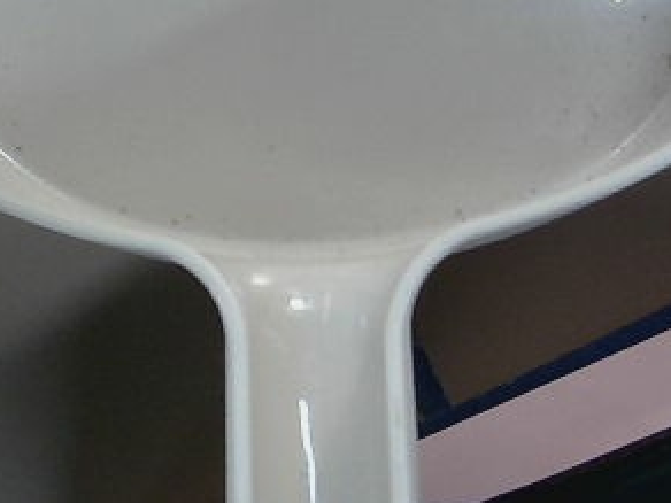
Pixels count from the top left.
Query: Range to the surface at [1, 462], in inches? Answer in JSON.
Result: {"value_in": 13.9}
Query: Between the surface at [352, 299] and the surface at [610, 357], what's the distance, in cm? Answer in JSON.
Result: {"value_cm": 19.9}
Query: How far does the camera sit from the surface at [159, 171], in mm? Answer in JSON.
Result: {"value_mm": 216}
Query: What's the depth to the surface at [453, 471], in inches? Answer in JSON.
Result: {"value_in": 12.9}
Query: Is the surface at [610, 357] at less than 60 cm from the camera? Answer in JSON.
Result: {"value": true}
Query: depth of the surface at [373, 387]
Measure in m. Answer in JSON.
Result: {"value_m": 0.163}
